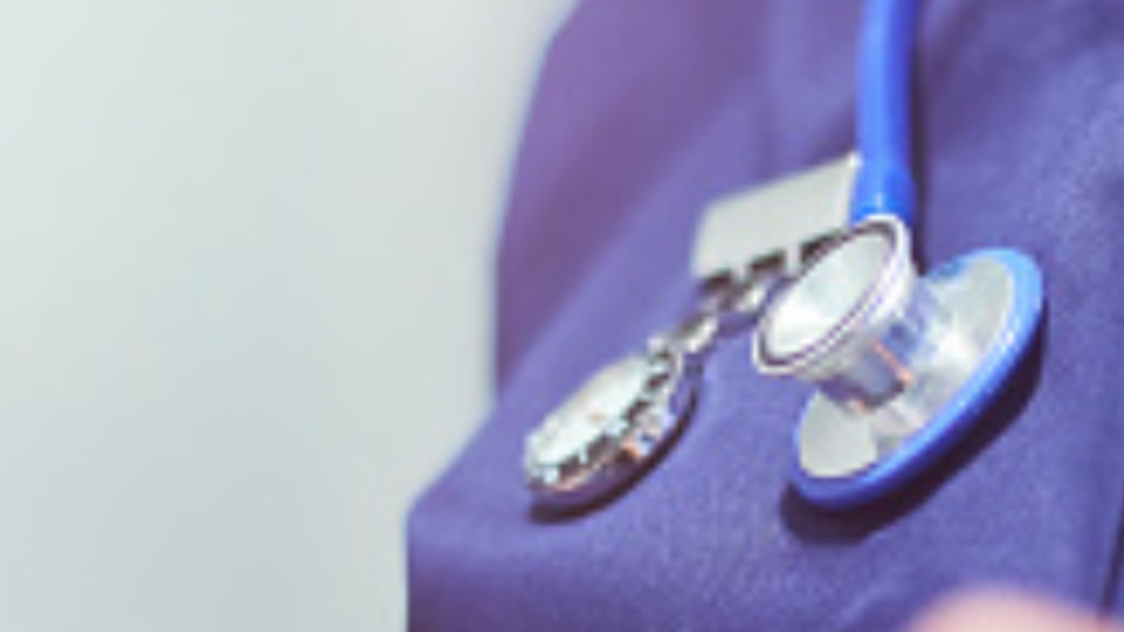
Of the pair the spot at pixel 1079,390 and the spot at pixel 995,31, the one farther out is the spot at pixel 995,31.
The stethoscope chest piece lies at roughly 48.0 cm from the camera.
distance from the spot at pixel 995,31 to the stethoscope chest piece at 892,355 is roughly 11.4 cm
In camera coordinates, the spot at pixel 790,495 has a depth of 50.0 cm.
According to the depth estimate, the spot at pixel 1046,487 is 46.5 cm from the camera.
